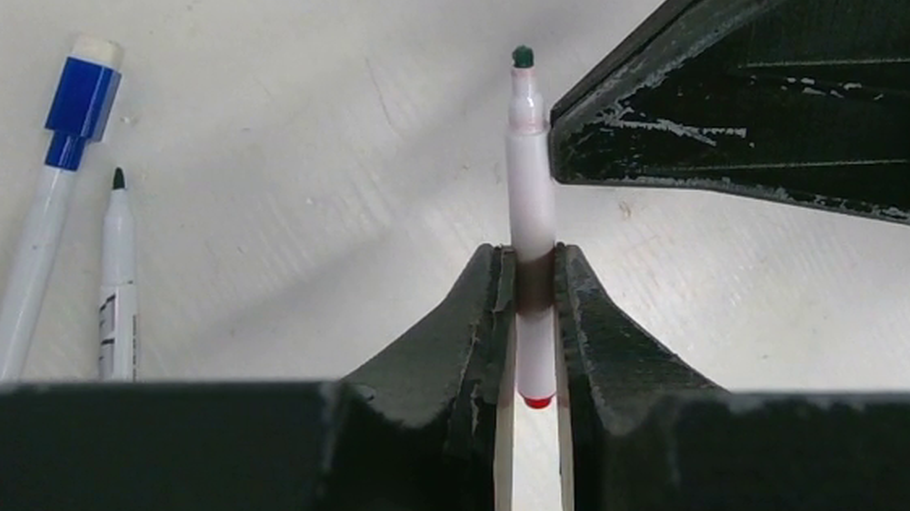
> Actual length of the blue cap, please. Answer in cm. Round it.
3
